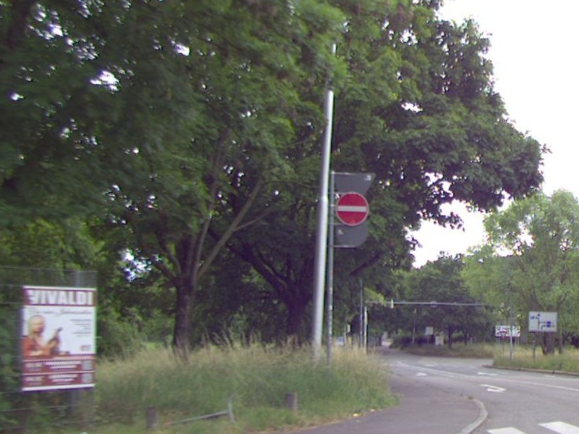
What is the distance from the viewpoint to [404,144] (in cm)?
2057

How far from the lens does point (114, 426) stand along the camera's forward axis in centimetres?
1025

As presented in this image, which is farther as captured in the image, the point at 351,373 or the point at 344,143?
the point at 344,143

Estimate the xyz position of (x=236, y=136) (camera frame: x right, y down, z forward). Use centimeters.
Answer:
(-100, -155, 1673)

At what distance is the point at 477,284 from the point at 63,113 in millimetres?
59738

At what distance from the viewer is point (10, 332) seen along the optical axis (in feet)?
33.4

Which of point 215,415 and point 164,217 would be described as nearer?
point 215,415

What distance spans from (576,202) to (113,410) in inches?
2168

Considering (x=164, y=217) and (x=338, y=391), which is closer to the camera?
(x=338, y=391)

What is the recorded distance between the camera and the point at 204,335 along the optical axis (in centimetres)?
2891

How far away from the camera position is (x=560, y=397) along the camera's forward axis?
680 inches

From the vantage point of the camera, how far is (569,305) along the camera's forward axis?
63.9 meters

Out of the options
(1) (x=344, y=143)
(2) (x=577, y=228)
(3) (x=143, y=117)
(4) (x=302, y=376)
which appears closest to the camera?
(3) (x=143, y=117)

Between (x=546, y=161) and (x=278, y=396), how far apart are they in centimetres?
1265

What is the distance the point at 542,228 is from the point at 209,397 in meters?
54.3

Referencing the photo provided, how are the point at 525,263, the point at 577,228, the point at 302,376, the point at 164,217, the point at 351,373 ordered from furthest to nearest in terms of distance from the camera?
the point at 525,263
the point at 577,228
the point at 164,217
the point at 351,373
the point at 302,376

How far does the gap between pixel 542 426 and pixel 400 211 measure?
11.4 m

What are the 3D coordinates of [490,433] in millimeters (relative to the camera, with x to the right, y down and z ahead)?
(2860, 2977, 10814)

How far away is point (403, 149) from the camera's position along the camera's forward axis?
21.8 metres

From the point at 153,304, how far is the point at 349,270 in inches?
236

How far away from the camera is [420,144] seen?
768 inches

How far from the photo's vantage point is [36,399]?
1053cm

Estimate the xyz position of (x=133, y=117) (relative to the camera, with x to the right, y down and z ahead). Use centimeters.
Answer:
(-190, -118, 1069)
